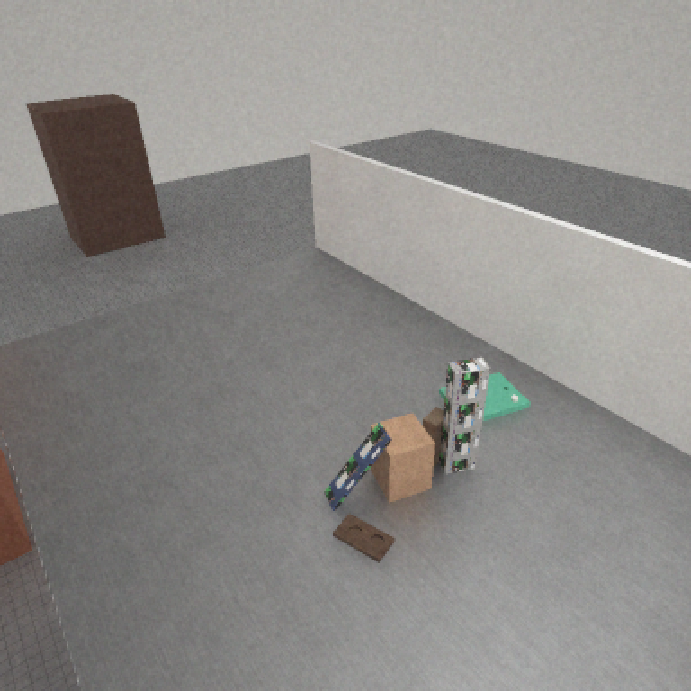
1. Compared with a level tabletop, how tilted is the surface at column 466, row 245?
Approx. 90 deg.
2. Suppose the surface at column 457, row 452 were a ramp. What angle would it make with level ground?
Approx. 90 deg.
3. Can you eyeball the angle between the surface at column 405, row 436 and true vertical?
Approx. 90 deg.
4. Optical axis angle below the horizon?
Approx. 34 deg.
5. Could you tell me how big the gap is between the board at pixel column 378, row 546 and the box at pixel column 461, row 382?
Approx. 160 millimeters.
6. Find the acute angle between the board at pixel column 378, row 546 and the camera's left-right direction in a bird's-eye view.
Approx. 35 deg.
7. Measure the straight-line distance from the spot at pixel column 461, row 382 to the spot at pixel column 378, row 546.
Approx. 270 millimeters.
